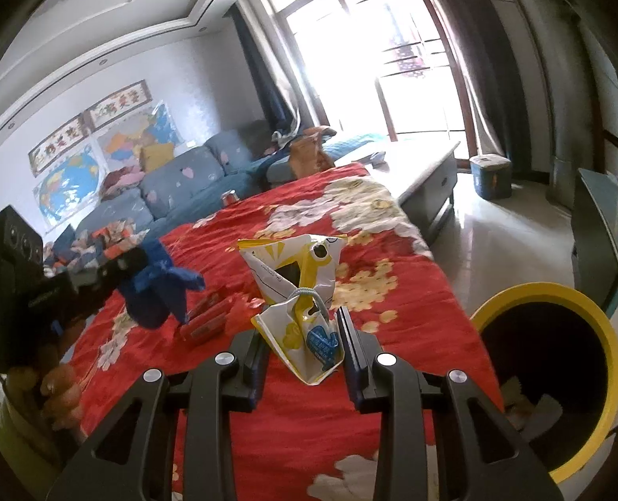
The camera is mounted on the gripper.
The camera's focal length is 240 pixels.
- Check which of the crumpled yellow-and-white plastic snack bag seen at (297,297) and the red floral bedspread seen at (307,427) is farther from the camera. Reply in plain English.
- Given the crumpled yellow-and-white plastic snack bag seen at (297,297) and the red floral bedspread seen at (307,427), the farther one from the lens is the red floral bedspread.
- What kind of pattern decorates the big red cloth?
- It has large white and gold flowers printed on it.
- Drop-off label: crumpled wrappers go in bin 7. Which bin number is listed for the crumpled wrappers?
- Bin 7
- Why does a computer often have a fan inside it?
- The fan moves air to keep the parts from overheating.
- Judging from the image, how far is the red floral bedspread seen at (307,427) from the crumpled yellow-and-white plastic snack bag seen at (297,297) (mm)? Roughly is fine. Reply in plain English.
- The actual distance between the red floral bedspread seen at (307,427) and the crumpled yellow-and-white plastic snack bag seen at (297,297) is close to 126 millimetres.
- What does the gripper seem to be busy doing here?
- Picking up trash
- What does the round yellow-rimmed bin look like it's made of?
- Plastic
